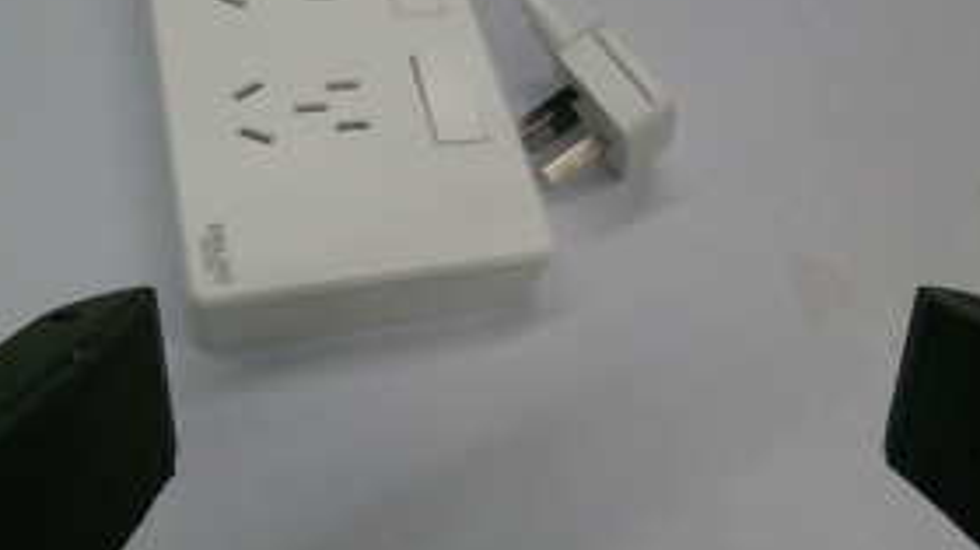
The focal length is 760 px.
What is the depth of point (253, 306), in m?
0.168
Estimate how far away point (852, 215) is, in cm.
24.3
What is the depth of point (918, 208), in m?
0.250
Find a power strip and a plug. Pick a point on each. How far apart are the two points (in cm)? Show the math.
Power strip: pixel (362, 218), depth ~ 17.7 cm
Plug: pixel (617, 103), depth ~ 20.0 cm
Gap across the image ~ 7.2 cm
Depth gap = 20.0 - 17.7 = 2.3 cm
Straight-line distance = sqrt(gap across the image**2 + depth gap**2) = sqrt(7.2**2 + 2.3**2) = 7.6 cm
